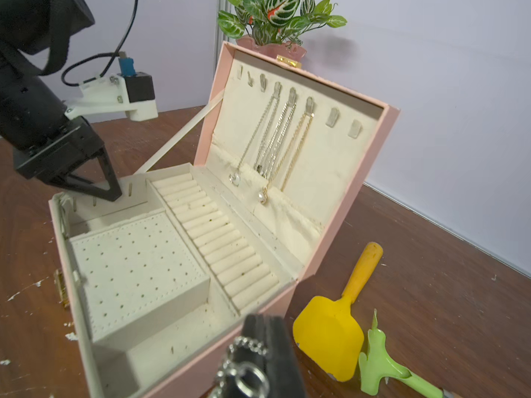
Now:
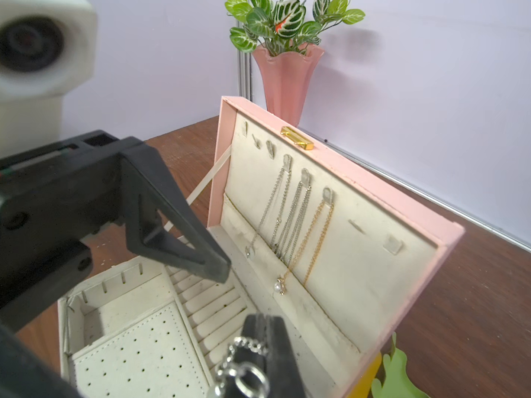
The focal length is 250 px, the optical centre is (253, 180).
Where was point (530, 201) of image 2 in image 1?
[476, 202]
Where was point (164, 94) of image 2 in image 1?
hidden
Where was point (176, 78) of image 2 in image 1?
[150, 61]
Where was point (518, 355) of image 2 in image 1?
[476, 332]
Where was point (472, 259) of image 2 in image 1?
[431, 251]
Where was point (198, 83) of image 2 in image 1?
[174, 71]
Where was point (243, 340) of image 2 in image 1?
moved
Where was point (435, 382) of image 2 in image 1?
[411, 357]
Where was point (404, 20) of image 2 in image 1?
[379, 33]
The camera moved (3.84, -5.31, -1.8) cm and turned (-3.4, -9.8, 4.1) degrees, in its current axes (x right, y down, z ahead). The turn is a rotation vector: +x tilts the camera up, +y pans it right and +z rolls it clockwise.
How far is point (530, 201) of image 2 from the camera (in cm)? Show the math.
Same point in image 1: (476, 202)
Lens distortion: small
Without the rotation = (476, 202) rotated by (3.4, 9.8, -4.1) degrees = (568, 169)
Shift in x = 568 - 530 = 38 px
Pixels from centre = 568 - 253 = 315 px
Depth = (focal length · move right - pixels from centre · move ahead) / shift = (250 · 3.84 - 315 · (-1.8)) / 38 = (960 - (-567)) / 38 = 1527 / 38 = 40.2 cm
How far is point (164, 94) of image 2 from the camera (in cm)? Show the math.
Same point in image 1: hidden, so can't triangulate
Depth ≈ 71.2 cm
